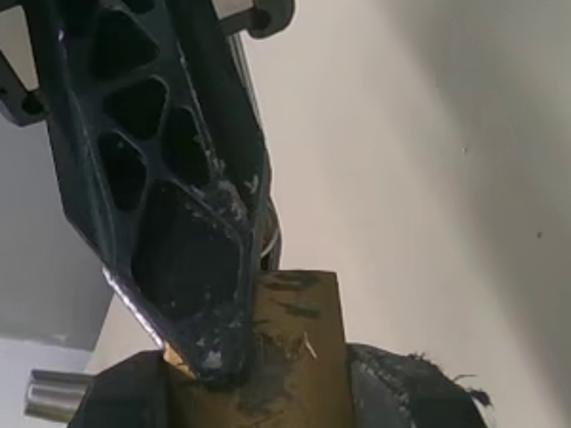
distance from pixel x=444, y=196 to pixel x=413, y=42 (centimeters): 6.9
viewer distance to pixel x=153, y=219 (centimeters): 9.7
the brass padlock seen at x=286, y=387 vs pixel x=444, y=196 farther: pixel x=444, y=196
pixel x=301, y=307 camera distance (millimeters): 95
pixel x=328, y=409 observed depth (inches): 3.6
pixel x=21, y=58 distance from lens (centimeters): 12.7
